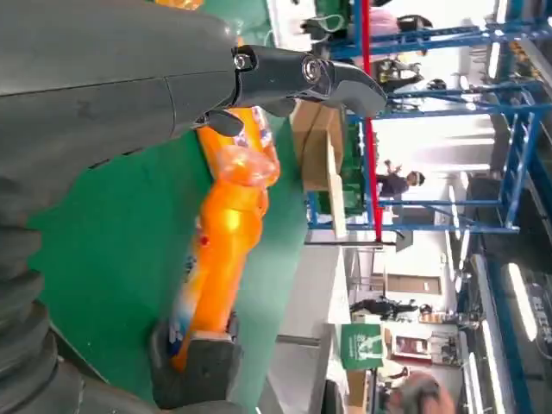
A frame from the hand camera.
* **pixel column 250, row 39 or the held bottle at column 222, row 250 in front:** The held bottle at column 222, row 250.
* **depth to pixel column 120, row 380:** 41 centimetres.
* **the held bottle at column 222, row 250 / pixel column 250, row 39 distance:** 46 centimetres.
